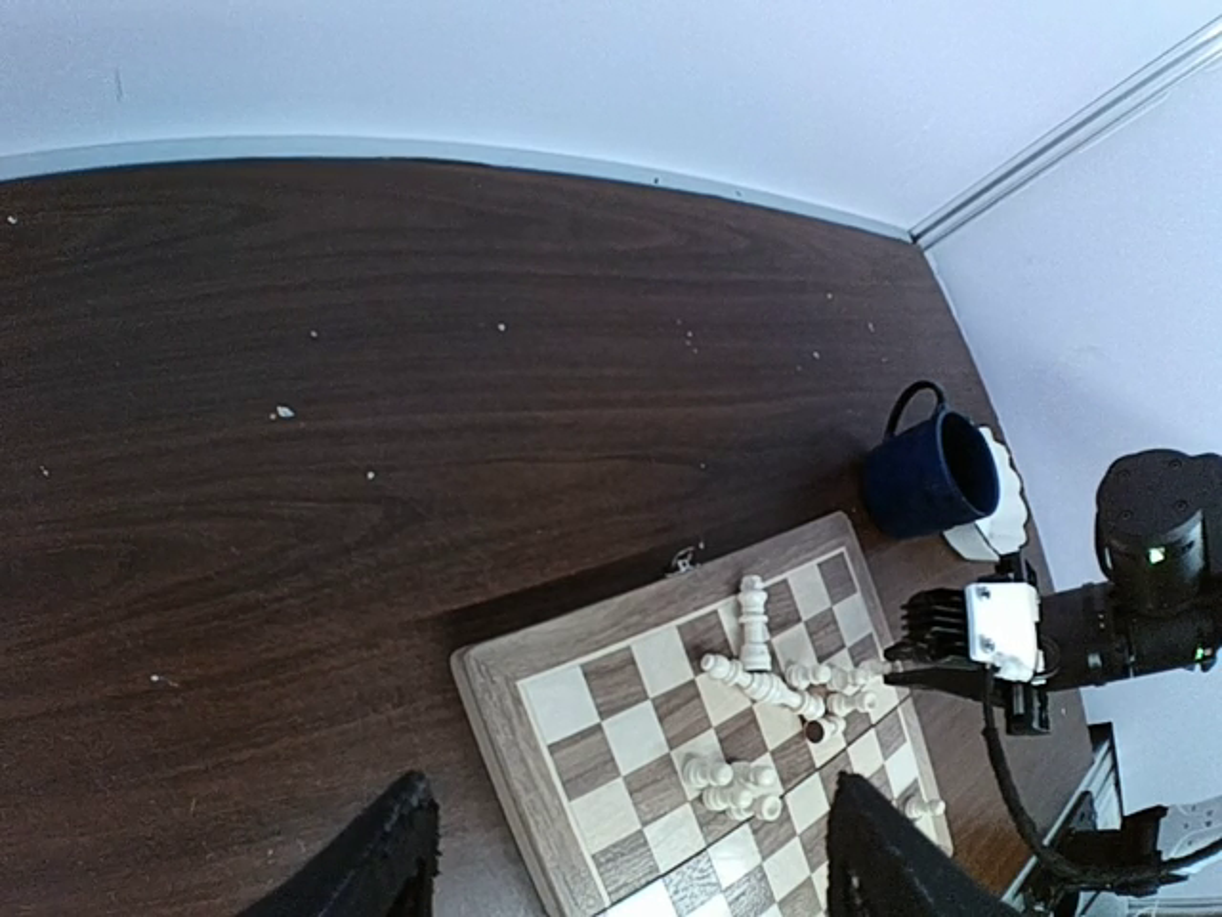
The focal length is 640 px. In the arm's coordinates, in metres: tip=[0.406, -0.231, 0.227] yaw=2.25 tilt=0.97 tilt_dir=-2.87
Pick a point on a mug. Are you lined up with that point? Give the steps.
Mug: at (930, 480)
Spot straight below the gripper: (397, 764)
Gap right in the image ~ 0.332 m
Gap up in the image ~ 0.190 m
Image right, in the arm's axes = (cos(yaw), sin(yaw)) = (cos(2.25), sin(2.25)) = (-0.628, 0.778)
Image up, in the arm's axes = (-sin(yaw), cos(yaw)) = (-0.778, -0.628)
Move = gap right * image right + gap up * image up = 0.332 * (-0.628, 0.778) + 0.190 * (-0.778, -0.628) = (-0.356, 0.139) m
New position = tip + move = (0.406, -0.231) + (-0.356, 0.139) = (0.050, -0.092) m
Distance to move = sqrt((-0.356)**2 + 0.139**2) = 0.382 m
Lined up (within 0.02 m)? 0.382 >= 0.02, so no
